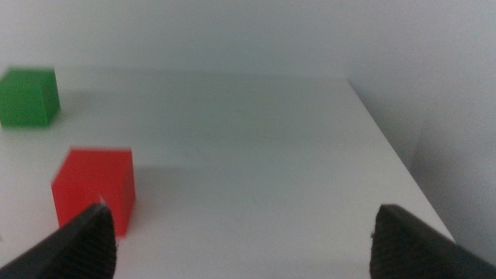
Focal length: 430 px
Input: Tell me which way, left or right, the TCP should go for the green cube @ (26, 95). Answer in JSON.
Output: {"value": "left"}
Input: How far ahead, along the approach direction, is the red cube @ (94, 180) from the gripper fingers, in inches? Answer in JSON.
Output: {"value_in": 7.1}
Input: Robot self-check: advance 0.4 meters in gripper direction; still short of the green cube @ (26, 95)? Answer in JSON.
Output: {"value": false}
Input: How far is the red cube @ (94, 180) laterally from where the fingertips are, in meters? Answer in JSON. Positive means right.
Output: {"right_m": -0.101}
